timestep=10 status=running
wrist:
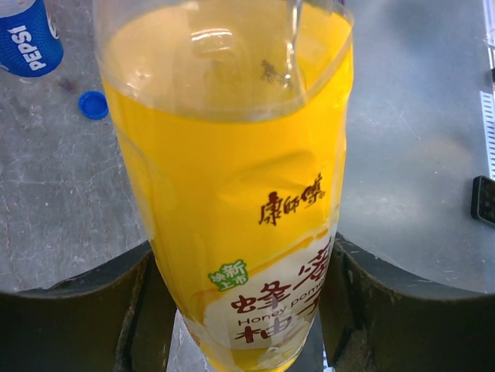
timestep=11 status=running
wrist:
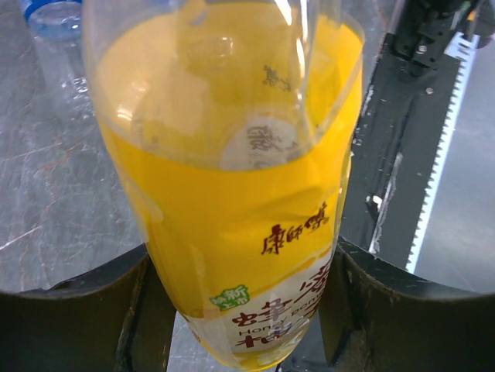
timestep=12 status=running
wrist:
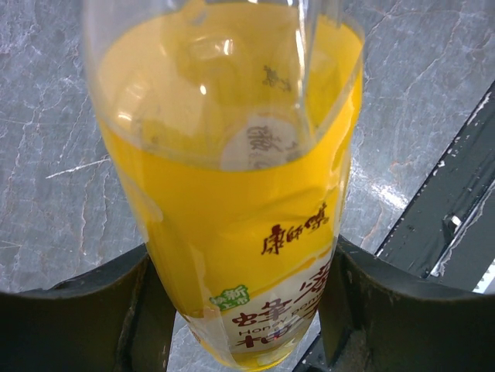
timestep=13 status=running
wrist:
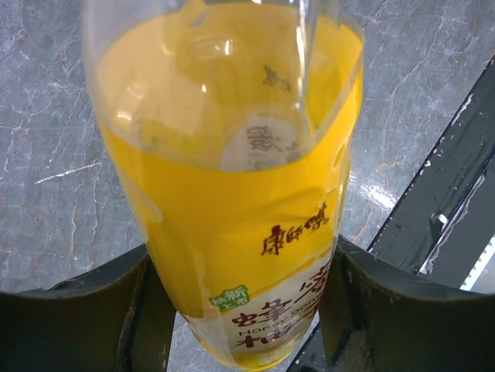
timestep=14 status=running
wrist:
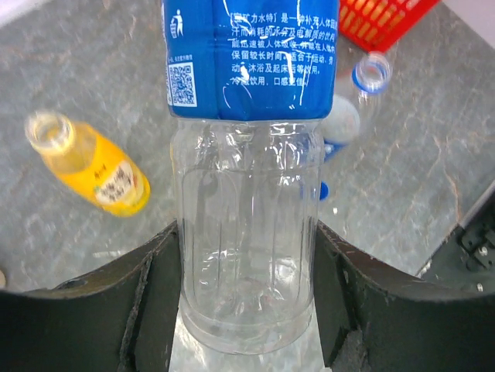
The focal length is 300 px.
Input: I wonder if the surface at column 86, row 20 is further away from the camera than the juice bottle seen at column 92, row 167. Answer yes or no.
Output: Yes
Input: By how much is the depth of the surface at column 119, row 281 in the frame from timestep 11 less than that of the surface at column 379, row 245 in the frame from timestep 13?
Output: 26.0 cm
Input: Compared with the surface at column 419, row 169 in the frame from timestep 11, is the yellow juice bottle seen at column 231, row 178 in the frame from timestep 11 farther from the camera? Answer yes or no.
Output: No
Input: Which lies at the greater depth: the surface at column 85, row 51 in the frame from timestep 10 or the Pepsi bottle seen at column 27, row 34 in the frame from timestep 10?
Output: The surface at column 85, row 51 in the frame from timestep 10
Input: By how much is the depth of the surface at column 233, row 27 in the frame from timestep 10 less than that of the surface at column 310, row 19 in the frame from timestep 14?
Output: 2.4 cm
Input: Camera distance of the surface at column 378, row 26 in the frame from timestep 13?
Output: Approx. 33.0 cm
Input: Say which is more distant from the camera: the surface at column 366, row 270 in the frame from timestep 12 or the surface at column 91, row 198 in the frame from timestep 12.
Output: The surface at column 91, row 198 in the frame from timestep 12
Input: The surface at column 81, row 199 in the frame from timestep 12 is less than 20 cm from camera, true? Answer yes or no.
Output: No
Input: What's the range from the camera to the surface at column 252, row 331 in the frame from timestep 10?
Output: Approx. 9.3 cm
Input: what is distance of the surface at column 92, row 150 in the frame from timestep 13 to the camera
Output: Approx. 31.0 cm
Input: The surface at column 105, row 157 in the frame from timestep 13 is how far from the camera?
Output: Approx. 31.1 cm
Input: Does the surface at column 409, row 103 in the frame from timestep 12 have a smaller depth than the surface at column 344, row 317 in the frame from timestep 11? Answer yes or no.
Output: No
